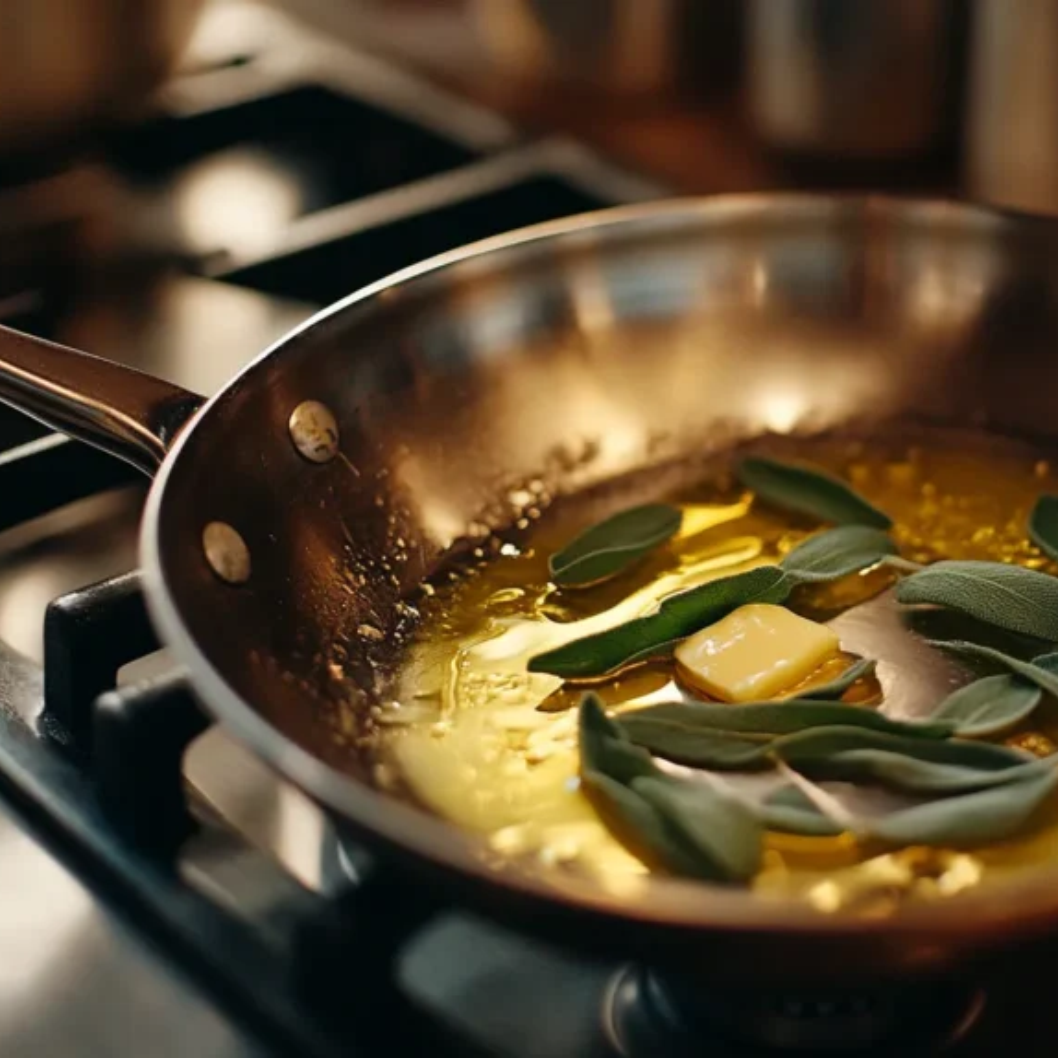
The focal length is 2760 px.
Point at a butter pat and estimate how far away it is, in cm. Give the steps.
Location: (754, 653)
Endpoints: (679, 666), (837, 640)
Span in the image = √((837 − 679)² + (666 − 640)²) = 160 px
Actual span ≈ 3.5 cm
Distance from the camera = focal length × actual span / span in the image = 2760 × 3.5 / 160 = 60.4 cm
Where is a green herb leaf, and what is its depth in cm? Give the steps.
Location: (756, 728)
Endpoints: (627, 732), (987, 747)
Span in the image = √((987 − 627)² + (747 − 732)²) = 360 px
Actual span ≈ 7.4 cm
Distance from the camera = focal length × actual span / span in the image = 2760 × 7.4 / 360 = 56.7 cm
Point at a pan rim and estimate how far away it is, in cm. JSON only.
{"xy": [725, 900], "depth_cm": 46.4}
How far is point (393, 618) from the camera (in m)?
0.62
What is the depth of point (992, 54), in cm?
79.1
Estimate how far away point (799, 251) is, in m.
0.70
